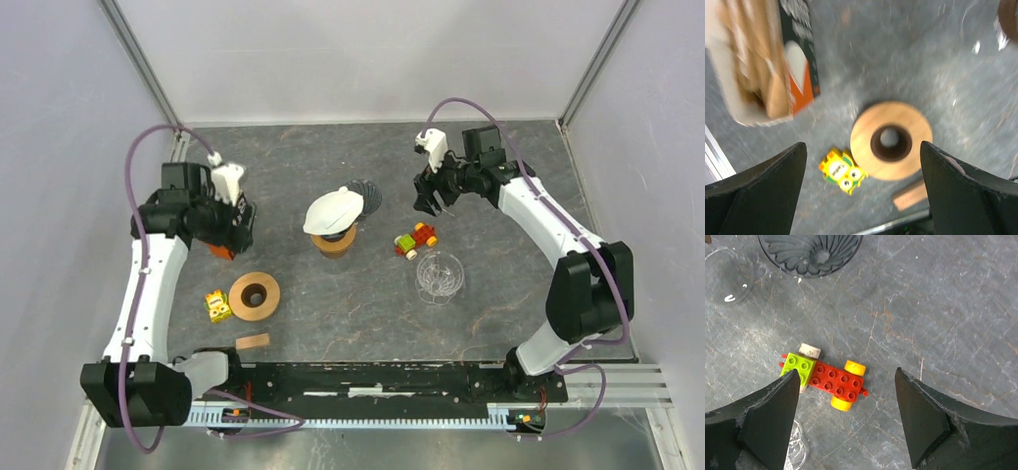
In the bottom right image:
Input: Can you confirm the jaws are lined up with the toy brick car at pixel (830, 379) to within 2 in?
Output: No
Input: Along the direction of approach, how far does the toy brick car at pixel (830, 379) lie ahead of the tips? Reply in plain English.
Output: 2.4 in ahead.
